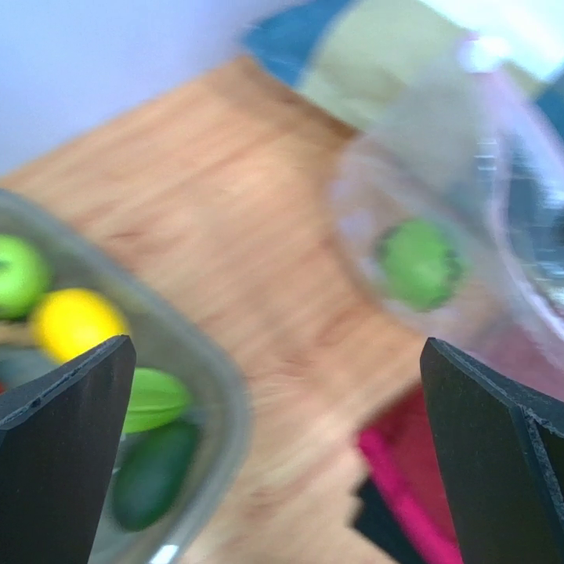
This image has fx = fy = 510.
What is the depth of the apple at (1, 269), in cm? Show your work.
True span ≈ 7.5 cm
Opposite edges: (1, 233), (1, 318)
Span in the image = 318 - 233 = 85 px
Distance = focal length * true span / span in the image = 510 * 7.5 / 85 = 45.0 cm
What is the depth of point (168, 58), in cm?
55.7
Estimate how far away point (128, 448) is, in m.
0.454
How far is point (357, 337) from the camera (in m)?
0.528
